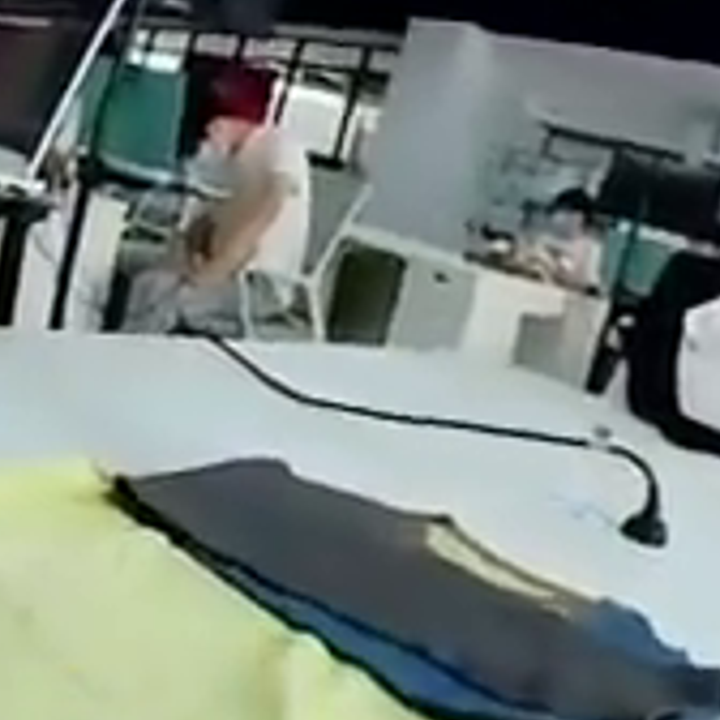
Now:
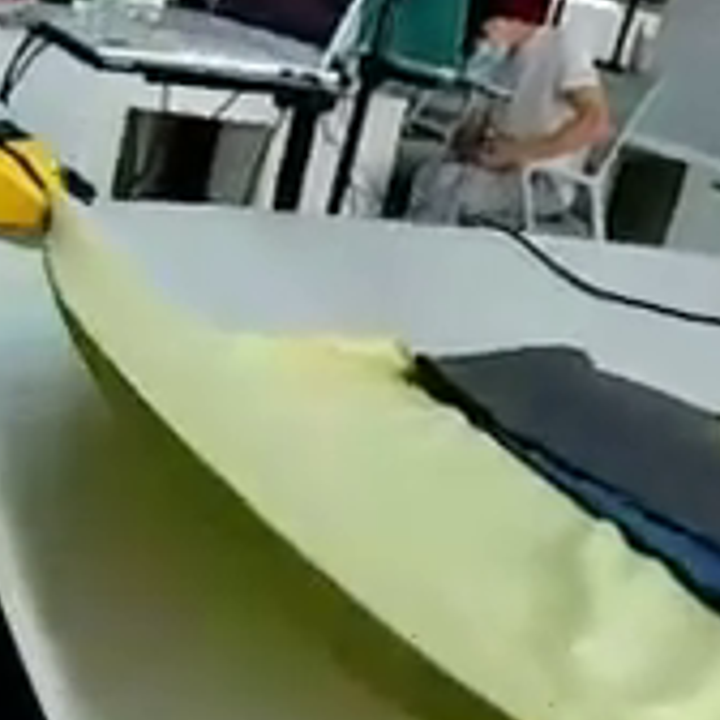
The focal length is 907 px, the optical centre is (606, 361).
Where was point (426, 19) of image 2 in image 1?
[141, 121]
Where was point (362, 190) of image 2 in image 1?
[81, 298]
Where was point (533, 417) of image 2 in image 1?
[232, 533]
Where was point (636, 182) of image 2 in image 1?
[357, 277]
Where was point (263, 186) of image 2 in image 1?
out of view
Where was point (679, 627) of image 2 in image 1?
out of view
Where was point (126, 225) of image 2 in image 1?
out of view
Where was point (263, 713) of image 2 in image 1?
out of view
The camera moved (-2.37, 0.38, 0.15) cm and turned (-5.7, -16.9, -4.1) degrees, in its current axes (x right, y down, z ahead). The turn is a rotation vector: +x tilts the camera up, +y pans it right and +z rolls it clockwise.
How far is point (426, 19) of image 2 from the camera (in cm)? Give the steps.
In image 1: (141, 121)
Lens distortion: too large to triangulate
Estimated depth ≈ 201.5 cm
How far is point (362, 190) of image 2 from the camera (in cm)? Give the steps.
In image 1: (81, 298)
Lens distortion: too large to triangulate
Estimated depth ≈ 241.8 cm
